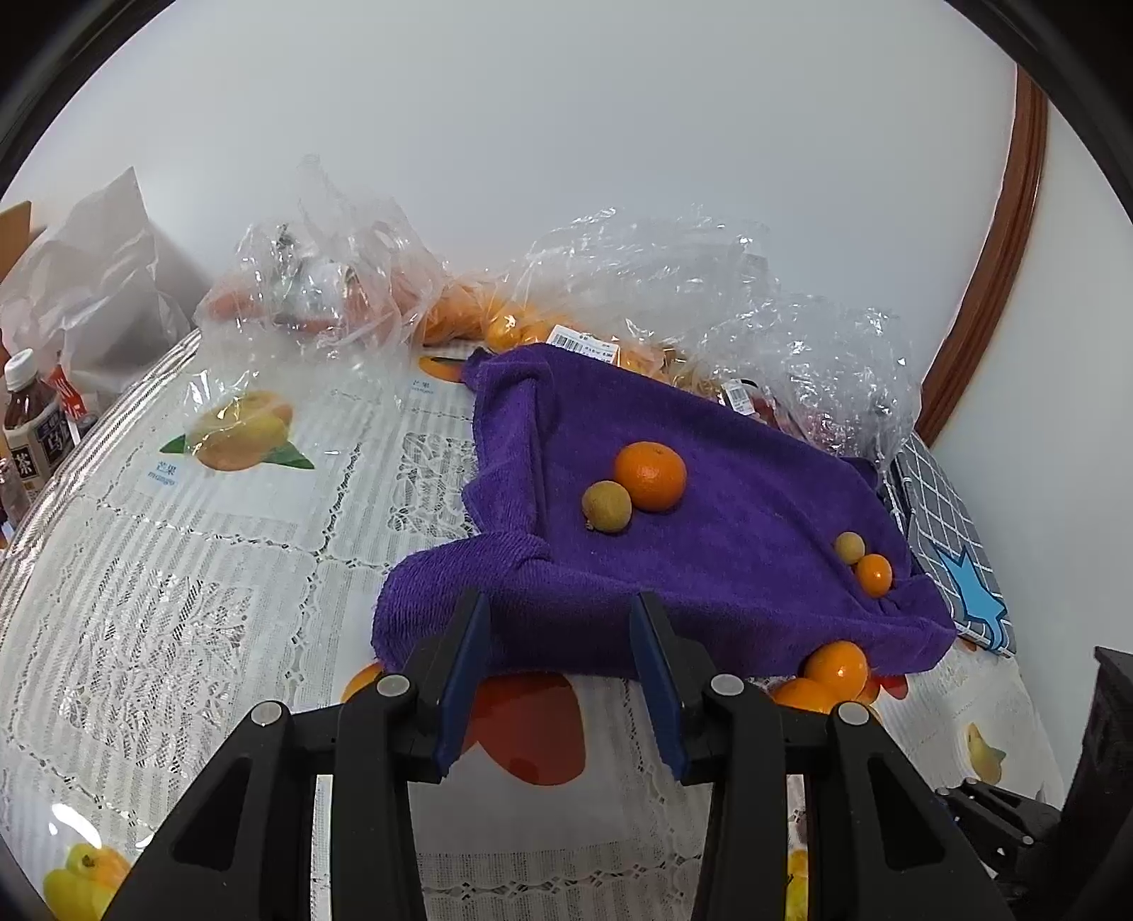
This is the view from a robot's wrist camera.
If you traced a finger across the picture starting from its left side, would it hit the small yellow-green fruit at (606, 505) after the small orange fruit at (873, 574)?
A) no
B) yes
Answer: A)
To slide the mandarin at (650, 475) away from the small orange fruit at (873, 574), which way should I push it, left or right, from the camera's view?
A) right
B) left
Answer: B)
